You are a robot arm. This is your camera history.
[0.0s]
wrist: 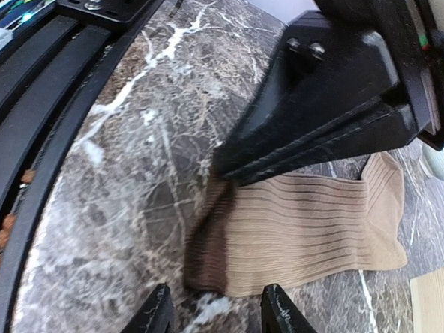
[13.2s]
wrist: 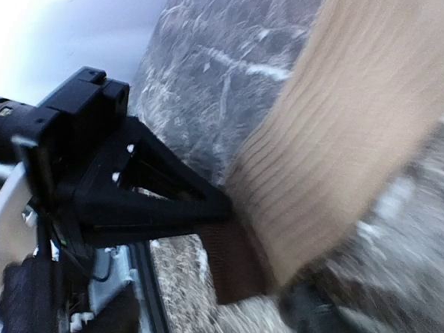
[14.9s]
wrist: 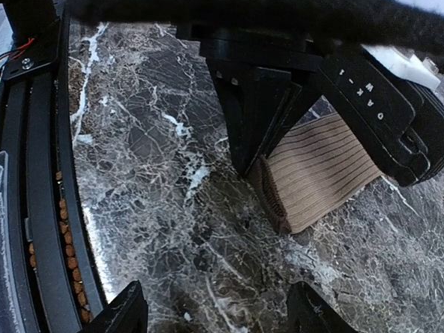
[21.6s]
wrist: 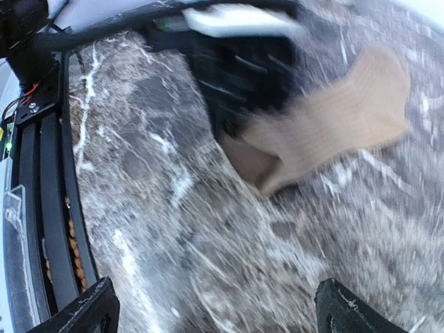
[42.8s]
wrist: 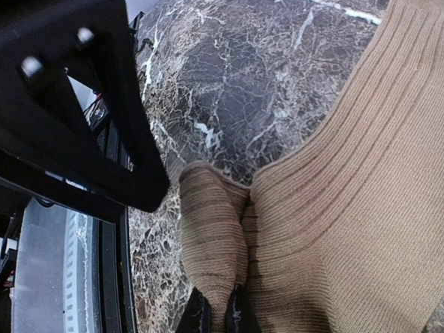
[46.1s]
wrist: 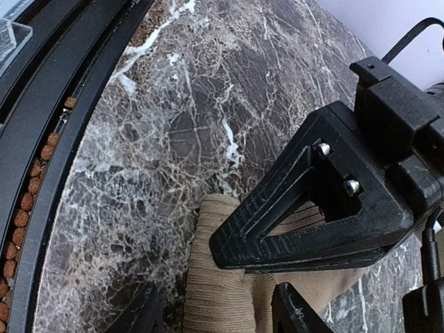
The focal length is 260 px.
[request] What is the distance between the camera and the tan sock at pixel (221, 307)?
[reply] ~0.103 m
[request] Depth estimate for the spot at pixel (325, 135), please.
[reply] ~0.103 m
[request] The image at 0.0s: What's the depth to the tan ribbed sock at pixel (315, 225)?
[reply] ~0.160 m
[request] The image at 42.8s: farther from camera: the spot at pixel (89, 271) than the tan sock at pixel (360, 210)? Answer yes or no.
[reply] yes
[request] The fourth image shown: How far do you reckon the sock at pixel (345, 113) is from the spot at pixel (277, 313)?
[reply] ~0.186 m
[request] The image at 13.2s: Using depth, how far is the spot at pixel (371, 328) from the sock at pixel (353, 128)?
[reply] ~0.075 m
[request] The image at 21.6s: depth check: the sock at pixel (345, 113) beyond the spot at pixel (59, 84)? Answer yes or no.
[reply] no
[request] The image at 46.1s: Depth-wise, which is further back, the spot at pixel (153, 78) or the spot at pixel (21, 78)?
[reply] the spot at pixel (153, 78)
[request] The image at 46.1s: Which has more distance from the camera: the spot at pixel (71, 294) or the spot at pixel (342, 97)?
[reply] the spot at pixel (342, 97)
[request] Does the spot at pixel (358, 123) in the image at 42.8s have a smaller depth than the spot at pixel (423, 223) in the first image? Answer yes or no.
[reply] yes
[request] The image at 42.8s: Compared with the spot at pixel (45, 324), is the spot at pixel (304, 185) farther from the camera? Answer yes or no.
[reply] no
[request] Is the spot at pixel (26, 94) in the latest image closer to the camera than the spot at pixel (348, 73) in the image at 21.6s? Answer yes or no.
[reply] yes
